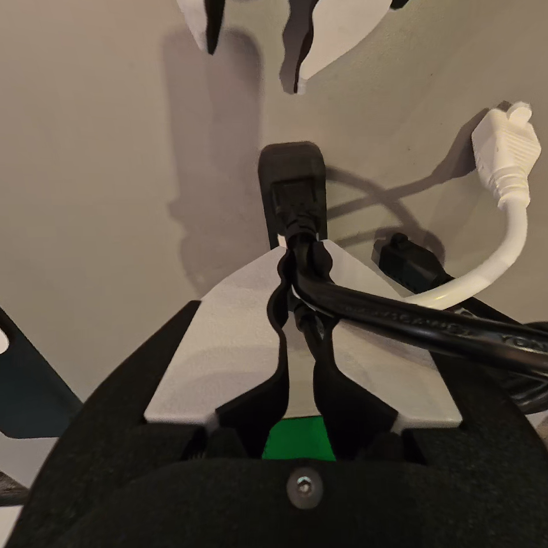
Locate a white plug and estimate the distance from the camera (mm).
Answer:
(506, 153), 142 mm

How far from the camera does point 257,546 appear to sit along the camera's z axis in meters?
0.04

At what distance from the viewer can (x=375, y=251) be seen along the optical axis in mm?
235

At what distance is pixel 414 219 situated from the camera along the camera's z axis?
0.22 metres

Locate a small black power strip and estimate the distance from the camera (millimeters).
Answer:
(292,157), 175 millimeters

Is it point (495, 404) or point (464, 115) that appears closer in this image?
point (495, 404)

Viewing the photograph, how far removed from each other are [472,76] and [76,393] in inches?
17.55

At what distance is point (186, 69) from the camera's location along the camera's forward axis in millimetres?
168

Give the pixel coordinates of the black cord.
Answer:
(460, 335)

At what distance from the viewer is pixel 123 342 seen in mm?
311

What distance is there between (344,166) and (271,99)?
58mm

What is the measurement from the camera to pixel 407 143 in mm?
184

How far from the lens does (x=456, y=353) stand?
0.197 feet

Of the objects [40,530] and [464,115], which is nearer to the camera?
[40,530]

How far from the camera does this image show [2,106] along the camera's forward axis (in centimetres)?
18.6

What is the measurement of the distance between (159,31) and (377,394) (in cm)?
18.9

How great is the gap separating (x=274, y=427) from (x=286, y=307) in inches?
13.15

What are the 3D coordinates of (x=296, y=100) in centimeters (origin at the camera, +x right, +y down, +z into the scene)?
(1.5, -9.8, 17.4)

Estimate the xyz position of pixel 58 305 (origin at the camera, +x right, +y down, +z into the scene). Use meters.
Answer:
(-0.174, 0.026, 0.283)
